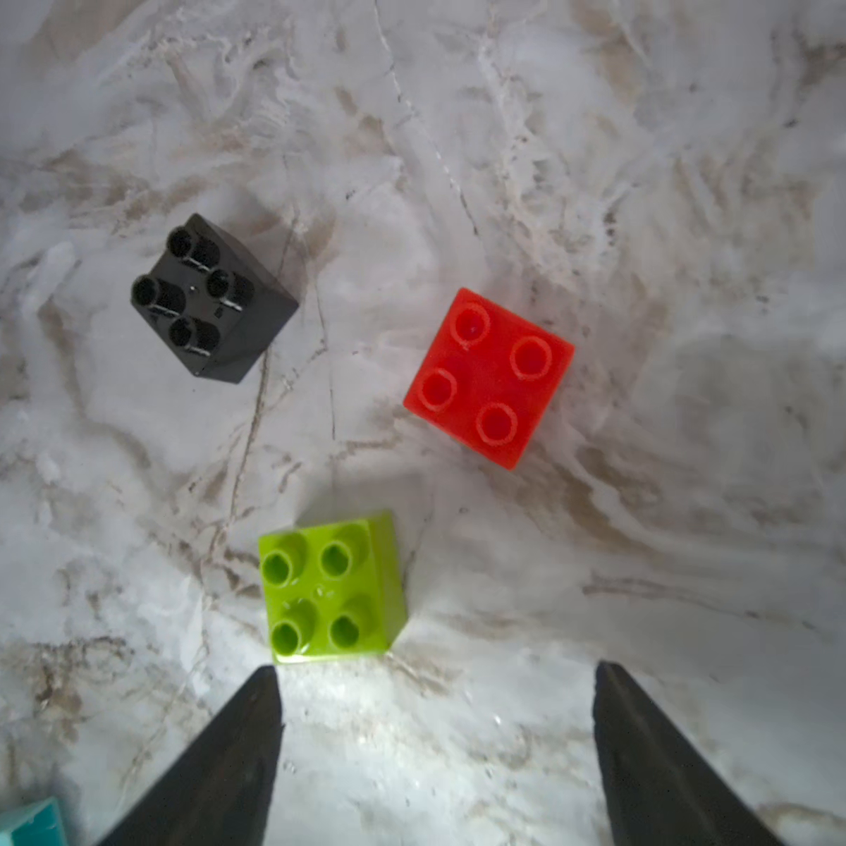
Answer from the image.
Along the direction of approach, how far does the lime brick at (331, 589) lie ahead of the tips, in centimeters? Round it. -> 3 centimeters
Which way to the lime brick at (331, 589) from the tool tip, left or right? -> left
